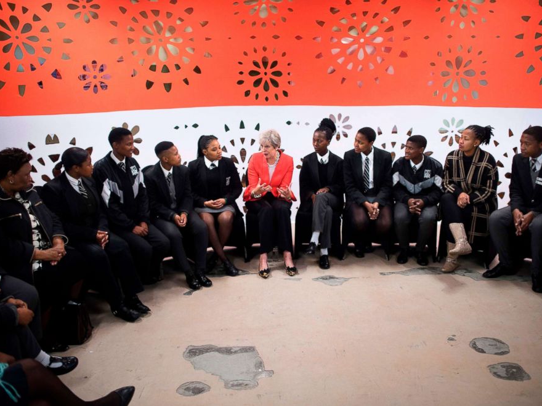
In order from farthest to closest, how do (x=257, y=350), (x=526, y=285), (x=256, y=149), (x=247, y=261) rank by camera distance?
(x=256, y=149), (x=247, y=261), (x=526, y=285), (x=257, y=350)

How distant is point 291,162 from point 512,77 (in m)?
2.87

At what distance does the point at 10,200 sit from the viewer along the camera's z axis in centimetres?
265

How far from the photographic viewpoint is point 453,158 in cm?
410

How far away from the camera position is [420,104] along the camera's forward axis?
16.4 feet

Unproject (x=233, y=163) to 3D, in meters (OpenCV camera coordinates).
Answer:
(-0.37, -0.38, 4.23)

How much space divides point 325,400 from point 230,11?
4040 mm

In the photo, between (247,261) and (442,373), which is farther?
(247,261)

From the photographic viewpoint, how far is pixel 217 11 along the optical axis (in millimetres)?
4674

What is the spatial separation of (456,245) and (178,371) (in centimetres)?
262

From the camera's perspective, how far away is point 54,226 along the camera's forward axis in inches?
118

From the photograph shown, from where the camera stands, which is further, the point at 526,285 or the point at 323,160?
the point at 323,160

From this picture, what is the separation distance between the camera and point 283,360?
8.37 ft

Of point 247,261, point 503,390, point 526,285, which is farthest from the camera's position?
point 247,261

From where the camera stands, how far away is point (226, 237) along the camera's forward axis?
402 centimetres

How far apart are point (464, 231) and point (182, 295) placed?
98.9 inches

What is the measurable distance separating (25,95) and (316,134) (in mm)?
2886

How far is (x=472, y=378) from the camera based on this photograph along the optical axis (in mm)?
2325

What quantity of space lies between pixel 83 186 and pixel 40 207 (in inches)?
14.3

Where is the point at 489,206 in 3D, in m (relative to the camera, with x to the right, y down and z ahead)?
(1.98, 0.04, 3.91)

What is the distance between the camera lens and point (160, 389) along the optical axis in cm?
229

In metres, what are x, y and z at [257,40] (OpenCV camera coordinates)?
(-0.15, -1.81, 4.81)

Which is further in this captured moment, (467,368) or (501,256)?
(501,256)
